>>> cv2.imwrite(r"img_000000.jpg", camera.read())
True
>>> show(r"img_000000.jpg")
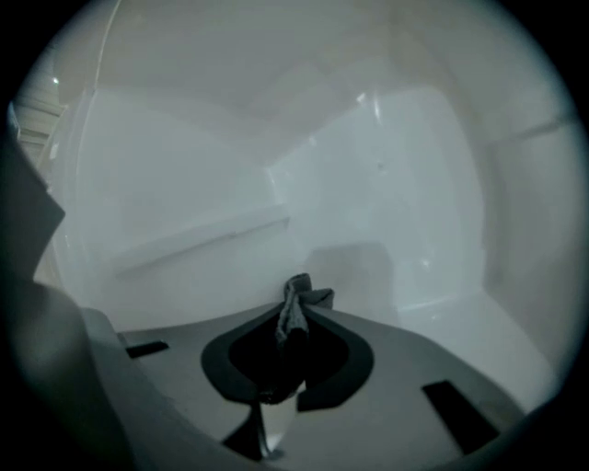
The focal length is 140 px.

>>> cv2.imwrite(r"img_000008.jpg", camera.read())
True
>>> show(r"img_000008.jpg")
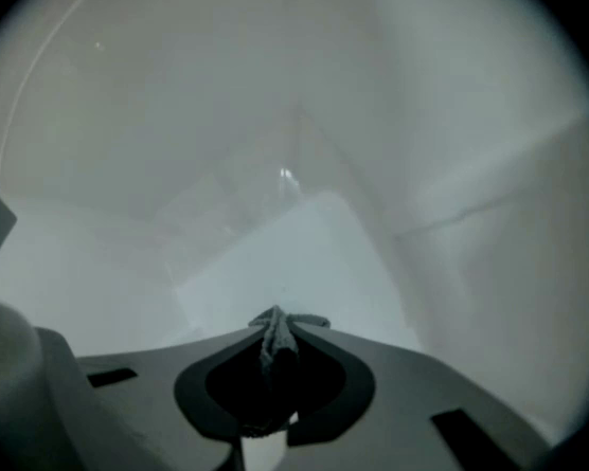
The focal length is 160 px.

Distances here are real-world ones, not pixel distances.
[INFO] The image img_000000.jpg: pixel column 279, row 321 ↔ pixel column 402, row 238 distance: 11.5cm
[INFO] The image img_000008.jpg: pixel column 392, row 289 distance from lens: 12.3cm
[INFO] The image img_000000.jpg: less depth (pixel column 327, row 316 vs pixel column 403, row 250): pixel column 327, row 316
